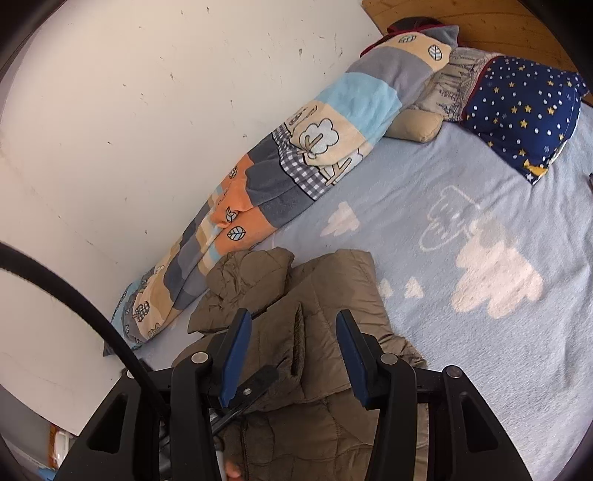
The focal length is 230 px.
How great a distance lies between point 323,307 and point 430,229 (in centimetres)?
19.0

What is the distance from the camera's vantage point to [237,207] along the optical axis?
1.838 ft

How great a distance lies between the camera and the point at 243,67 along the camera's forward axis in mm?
619

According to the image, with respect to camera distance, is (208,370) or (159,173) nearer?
(208,370)

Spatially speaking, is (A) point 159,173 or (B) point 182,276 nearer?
(B) point 182,276

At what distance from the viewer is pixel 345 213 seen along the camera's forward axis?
44.8 centimetres

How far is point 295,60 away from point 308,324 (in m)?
0.895

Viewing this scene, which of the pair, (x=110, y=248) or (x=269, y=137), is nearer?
(x=269, y=137)

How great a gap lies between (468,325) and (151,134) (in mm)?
1099

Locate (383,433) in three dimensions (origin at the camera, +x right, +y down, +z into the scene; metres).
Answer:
(0.024, 0.048, 0.043)

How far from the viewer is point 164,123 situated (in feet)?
2.292

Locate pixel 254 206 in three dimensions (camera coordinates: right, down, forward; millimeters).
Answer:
(-95, -120, 553)

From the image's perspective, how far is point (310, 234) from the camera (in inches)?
19.35

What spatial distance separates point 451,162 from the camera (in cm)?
31.4

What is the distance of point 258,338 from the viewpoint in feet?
1.003

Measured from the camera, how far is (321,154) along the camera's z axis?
44.7cm

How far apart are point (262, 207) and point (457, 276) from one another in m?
0.450

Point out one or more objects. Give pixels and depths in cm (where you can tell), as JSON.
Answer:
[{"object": "rolled blanket", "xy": [281, 177], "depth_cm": 51.1}, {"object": "bed", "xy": [481, 333]}, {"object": "wall", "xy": [148, 110], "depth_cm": 64.3}, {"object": "headboard", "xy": [500, 22]}, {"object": "jacket", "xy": [311, 355], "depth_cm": 24.9}, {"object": "pillow", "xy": [519, 110]}]
